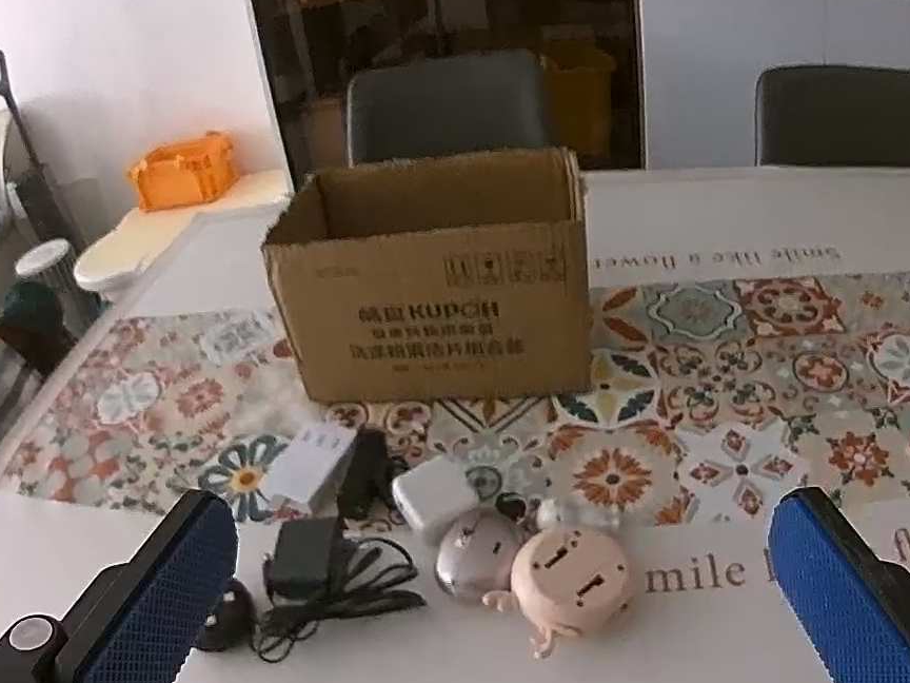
Query: Suppose this photo were printed on window glass so it reads correctly from indoors. Seen from indoors, is the pink round toy to the right or left of the white charger?
Options: left | right
Result: right
Query: Would a gripper moving from the white charger to the pink round toy need to go leftward in the frame?
Options: yes | no
Result: no
Query: Should a claim that the pink round toy takes up more space than the open cardboard box at (435, 279) be corrected?
Options: yes | no
Result: yes
Query: For a product photo, which of the open cardboard box at (435, 279) or the pink round toy would fit in the smaller light tent?
Options: the pink round toy | the open cardboard box
Result: the pink round toy
